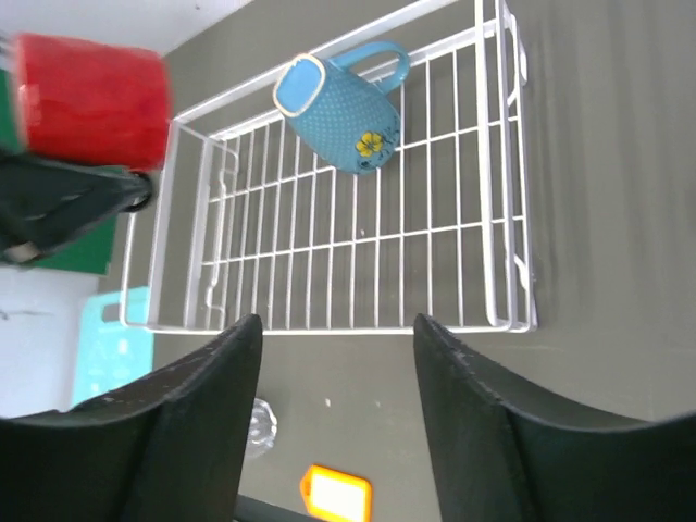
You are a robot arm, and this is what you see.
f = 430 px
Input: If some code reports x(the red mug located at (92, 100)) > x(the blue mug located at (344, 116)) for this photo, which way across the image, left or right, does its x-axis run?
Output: Left.
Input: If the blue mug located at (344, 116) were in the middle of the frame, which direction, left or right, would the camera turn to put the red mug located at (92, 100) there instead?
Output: Left.
